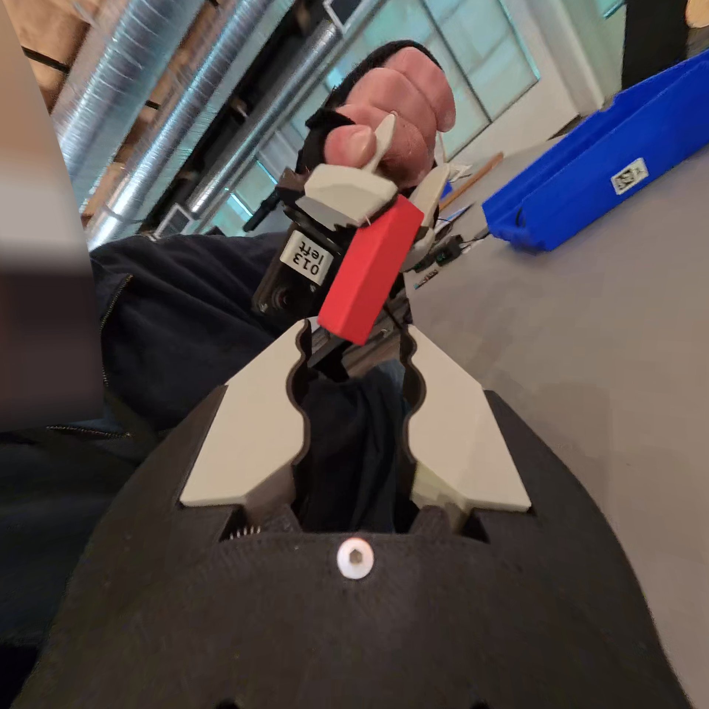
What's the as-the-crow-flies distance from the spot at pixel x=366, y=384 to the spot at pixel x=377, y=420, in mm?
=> I get 91 millimetres.
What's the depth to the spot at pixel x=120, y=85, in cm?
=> Close to 221 centimetres.
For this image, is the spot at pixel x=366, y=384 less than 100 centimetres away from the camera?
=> Yes.
